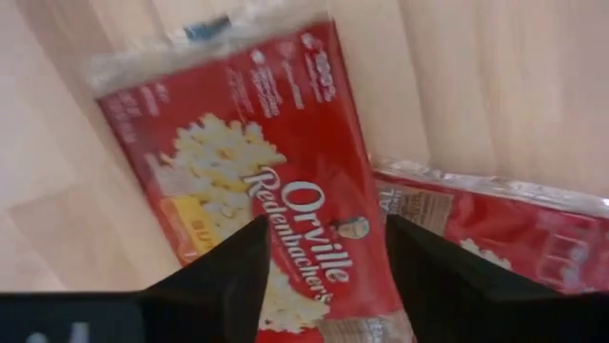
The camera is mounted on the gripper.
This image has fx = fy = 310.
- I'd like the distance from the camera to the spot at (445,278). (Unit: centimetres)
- about 7.0 centimetres
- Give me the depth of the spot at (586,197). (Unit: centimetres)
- about 15.9 centimetres
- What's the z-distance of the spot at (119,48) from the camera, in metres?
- about 0.135 metres
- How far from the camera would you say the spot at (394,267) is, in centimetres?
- about 9.8 centimetres
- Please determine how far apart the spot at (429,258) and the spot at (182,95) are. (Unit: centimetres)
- about 10.7 centimetres
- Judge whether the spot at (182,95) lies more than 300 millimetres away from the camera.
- no
